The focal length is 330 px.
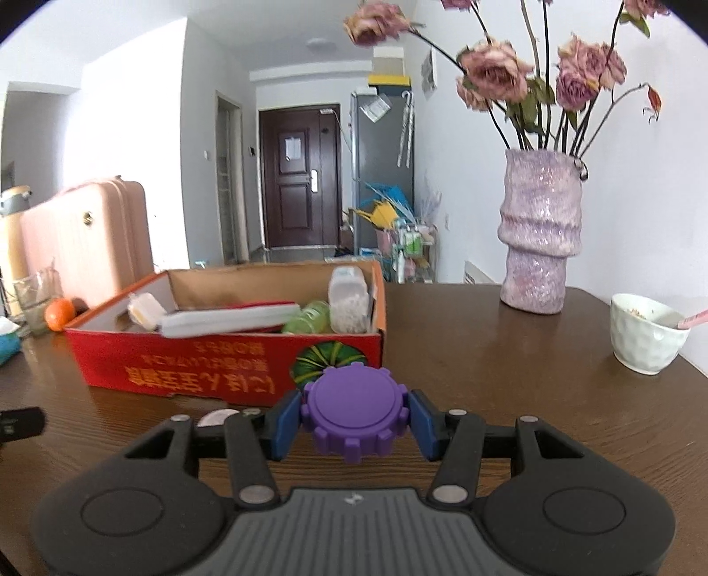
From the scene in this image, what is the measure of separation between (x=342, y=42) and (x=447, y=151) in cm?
256.5

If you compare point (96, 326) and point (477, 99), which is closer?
point (96, 326)

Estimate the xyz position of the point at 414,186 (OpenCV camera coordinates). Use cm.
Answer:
(52.2, -118.0, 270.9)

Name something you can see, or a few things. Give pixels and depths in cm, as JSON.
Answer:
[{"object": "flat white case", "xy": [230, 317], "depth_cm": 23.9}, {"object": "counter", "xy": [509, 355], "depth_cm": 33.9}, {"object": "red box", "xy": [177, 359], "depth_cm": 24.5}, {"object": "green bottle", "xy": [308, 317], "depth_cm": 36.2}, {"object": "white bottle", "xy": [348, 295], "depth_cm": 37.6}, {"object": "purple cap", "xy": [354, 410], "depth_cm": 13.2}]

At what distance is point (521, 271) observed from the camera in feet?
1.451

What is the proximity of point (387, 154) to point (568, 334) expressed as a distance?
8.964 ft

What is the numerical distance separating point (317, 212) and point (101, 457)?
464.2 centimetres

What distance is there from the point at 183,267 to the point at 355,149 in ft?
6.058

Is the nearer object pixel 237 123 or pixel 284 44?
pixel 284 44

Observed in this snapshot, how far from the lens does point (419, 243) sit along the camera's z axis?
186.6cm

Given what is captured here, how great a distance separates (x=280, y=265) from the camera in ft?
1.449

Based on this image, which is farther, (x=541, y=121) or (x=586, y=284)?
(x=586, y=284)

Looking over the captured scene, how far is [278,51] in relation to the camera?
2.870 metres

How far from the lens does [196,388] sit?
258 mm

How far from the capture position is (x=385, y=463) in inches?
8.16

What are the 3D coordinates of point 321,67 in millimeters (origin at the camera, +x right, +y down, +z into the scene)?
(-444, -3330, 3396)

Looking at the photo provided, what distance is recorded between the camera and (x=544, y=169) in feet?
1.169

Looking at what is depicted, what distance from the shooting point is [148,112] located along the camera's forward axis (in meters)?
2.017
